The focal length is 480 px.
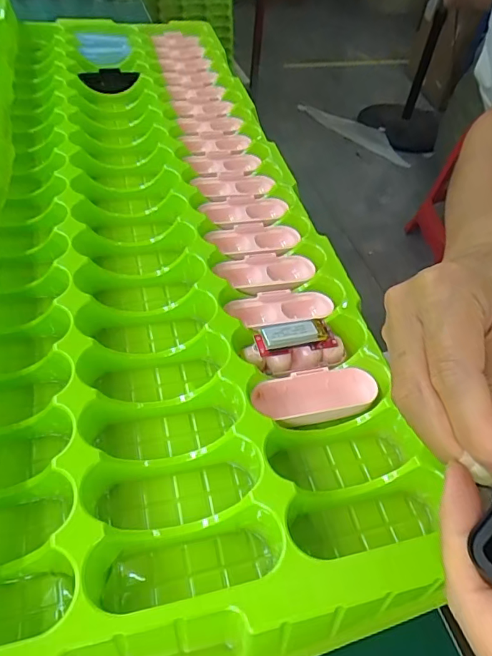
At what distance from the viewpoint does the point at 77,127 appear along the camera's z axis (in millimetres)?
359

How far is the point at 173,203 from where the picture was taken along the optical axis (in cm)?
32.1

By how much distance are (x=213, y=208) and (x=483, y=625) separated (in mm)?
268

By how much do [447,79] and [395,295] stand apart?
2.053 meters

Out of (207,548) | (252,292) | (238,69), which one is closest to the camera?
(207,548)

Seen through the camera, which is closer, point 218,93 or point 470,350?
point 470,350

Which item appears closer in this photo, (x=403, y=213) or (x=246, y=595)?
(x=246, y=595)

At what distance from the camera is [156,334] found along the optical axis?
0.277 meters

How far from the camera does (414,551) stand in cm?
17.9

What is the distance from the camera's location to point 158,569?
7.45 inches

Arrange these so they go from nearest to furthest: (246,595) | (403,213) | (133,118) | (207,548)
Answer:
(246,595) → (207,548) → (133,118) → (403,213)

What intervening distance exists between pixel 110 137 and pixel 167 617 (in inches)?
13.63

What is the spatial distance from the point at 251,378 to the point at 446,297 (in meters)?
0.094

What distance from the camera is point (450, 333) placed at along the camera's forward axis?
0.175m

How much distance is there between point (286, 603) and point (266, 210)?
24.5cm

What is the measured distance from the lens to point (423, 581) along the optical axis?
0.568 feet

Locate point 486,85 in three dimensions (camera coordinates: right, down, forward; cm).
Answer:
(51.2, -51.5, 101.8)

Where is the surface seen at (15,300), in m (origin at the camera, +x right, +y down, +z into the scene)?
(-0.132, -0.016, 0.274)

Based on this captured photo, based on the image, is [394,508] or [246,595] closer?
[246,595]

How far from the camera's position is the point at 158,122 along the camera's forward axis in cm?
36.6

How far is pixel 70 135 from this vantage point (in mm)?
344

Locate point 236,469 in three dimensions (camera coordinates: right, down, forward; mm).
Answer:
(-4, 65, 219)

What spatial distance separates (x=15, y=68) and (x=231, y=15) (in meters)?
0.903
